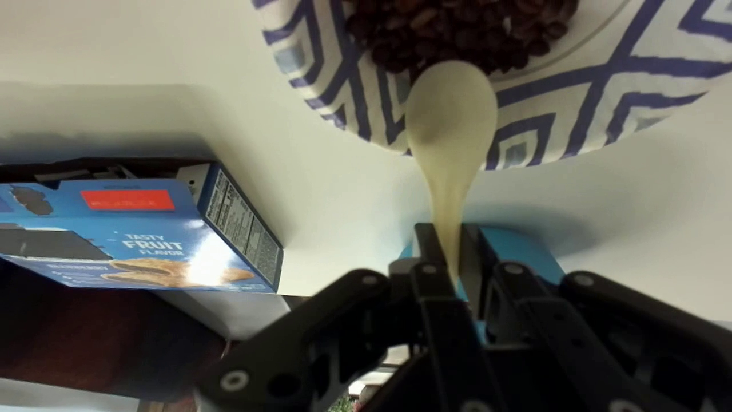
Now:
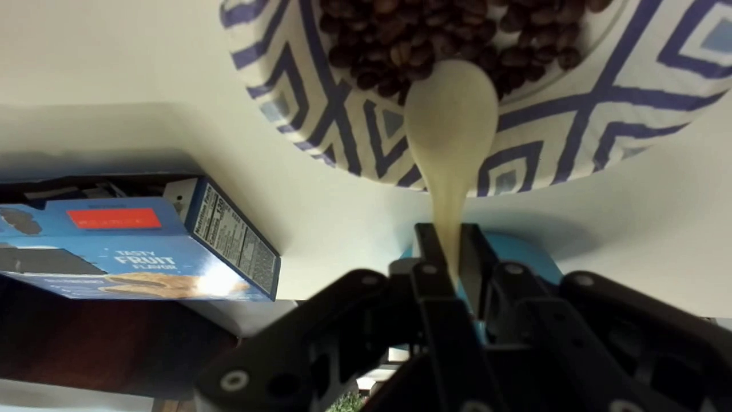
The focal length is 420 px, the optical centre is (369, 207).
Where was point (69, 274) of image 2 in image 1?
[73, 259]
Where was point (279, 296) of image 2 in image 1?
[280, 289]
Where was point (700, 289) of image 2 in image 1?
[692, 290]
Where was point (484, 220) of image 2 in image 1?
[486, 215]
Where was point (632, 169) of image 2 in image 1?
[633, 164]
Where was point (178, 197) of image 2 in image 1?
[191, 181]
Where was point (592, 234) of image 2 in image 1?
[593, 230]
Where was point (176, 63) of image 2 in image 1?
[202, 45]
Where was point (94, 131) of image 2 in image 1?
[111, 113]
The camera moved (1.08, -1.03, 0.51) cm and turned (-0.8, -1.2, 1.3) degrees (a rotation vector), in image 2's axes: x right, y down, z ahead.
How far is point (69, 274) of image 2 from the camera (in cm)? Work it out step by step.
Match in image 1: (73, 259)
Lens distortion: small
Corrected for the turn = (73, 259) rotated by (0.8, 1.2, -1.3) degrees = (88, 259)
Parallax in x = 88 − 69 = 19 px
Pixels from centre = 88 − 369 = -281 px
Depth = (focal length × move right − pixels from centre × move ahead) ÷ parallax = (420 × 1.08 − (-281) × 0.51) ÷ 19 = (453.6 − (-143.31)) ÷ 19 = 596.91 ÷ 19 = 31.4 cm
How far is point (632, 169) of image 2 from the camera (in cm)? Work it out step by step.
Match in image 1: (633, 164)
Lens distortion: small
Corrected for the turn = (633, 164) rotated by (0.8, 1.2, -1.3) degrees = (645, 151)
Parallax in y = 151 − 169 = -18 px
Pixels from centre = 151 − 207 = -56 px
Depth = (focal length × move down − pixels from centre × move ahead) ÷ parallax = (420 × (-1.03) − (-56) × 0.51) ÷ (-18) = (-432.6 − (-28.56)) ÷ (-18) = -404.04 ÷ (-18) = 22.4 cm
